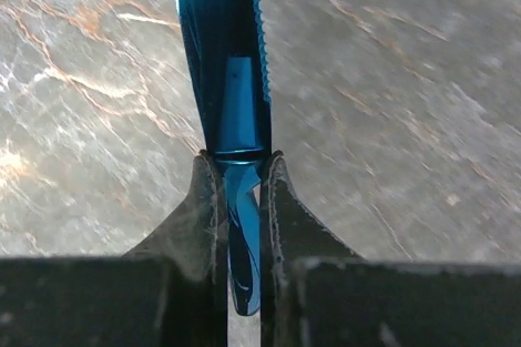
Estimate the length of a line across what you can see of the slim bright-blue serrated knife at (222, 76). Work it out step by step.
True size ≈ 1.9 cm
Edge pixels: (191, 82), (265, 69)
Apparent size = sqrt((265 - 191)^2 + (82 - 69)^2) = 75 px
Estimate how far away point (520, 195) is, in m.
0.226
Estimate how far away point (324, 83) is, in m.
0.199
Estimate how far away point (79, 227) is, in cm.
23.3
